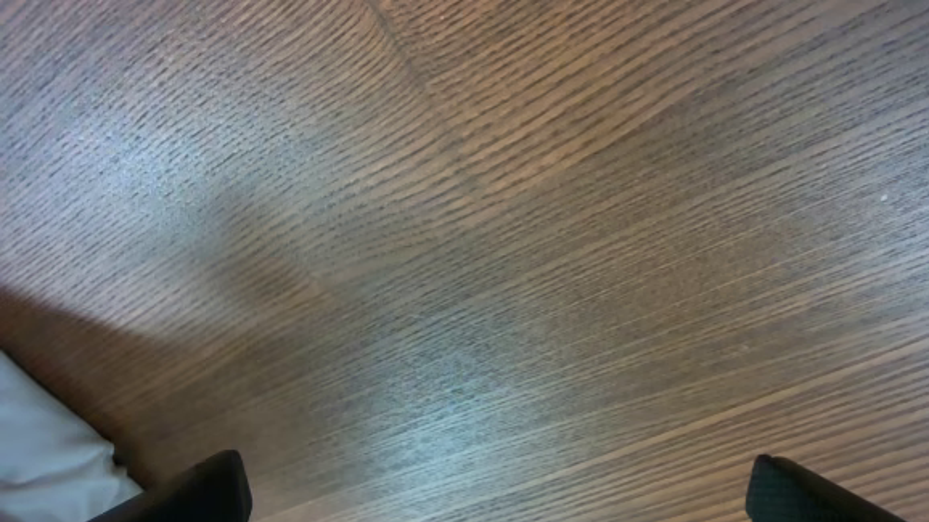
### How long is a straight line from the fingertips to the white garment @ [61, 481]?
About 0.265 m.

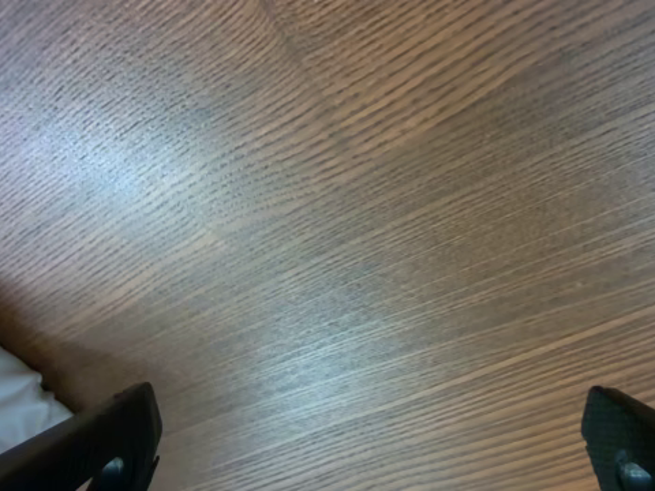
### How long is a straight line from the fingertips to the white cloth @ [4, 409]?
About 0.291 m.

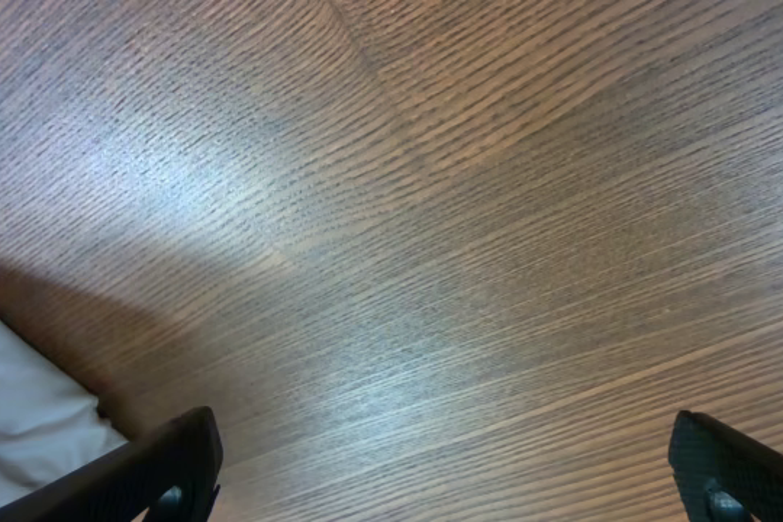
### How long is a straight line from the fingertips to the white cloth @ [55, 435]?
About 0.275 m.

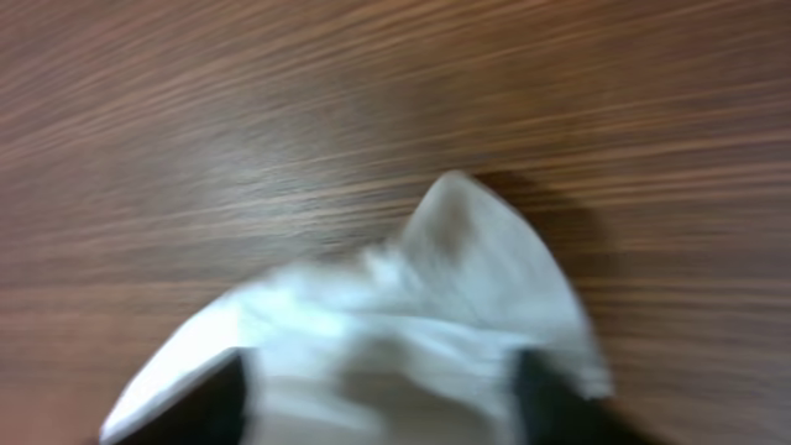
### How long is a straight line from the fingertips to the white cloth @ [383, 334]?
About 0.010 m.

